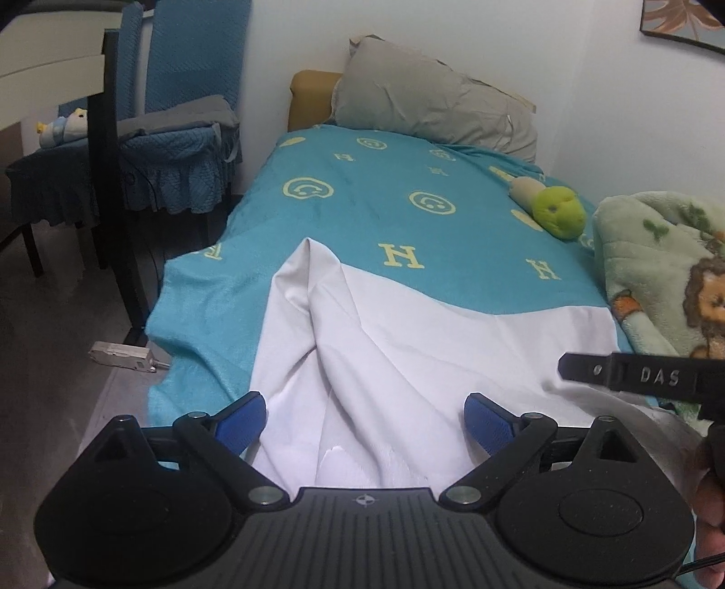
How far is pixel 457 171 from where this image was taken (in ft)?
2.32

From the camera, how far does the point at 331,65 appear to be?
35.32 inches

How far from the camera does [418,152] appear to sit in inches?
29.98

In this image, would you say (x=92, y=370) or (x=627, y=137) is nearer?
(x=92, y=370)

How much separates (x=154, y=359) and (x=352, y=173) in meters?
0.56

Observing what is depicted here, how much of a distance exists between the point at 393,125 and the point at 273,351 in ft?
3.03

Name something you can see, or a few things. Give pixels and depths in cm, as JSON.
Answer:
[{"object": "blue bed", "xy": [362, 209], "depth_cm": 43.7}]

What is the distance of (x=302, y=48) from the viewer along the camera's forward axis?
84.9cm

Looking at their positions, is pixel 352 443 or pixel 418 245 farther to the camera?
pixel 418 245

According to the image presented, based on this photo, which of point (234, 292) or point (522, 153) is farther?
point (522, 153)

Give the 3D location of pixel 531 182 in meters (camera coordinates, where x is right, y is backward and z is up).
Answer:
(0.356, -0.626, 0.288)

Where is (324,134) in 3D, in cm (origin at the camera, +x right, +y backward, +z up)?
(-10.8, -76.8, 46.4)

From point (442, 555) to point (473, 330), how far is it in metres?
0.20

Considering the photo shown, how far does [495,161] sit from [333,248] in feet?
2.58

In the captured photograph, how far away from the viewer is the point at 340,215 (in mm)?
407

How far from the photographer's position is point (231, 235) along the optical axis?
375 mm

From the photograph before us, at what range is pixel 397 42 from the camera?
86.0 cm

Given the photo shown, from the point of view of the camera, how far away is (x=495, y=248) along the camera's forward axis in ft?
1.37
